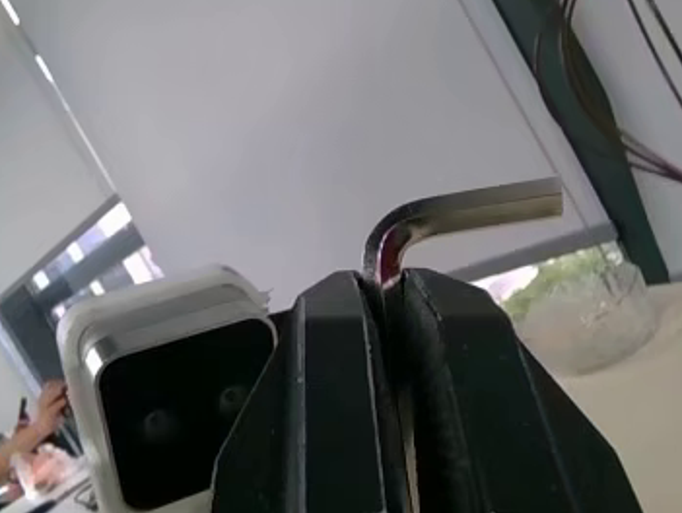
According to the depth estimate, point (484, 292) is 8.7 centimeters from the camera.
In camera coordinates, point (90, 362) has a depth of 16.2 centimeters.
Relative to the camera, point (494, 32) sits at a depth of 102.1 centimeters.
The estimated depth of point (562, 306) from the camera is 68.9 centimeters.
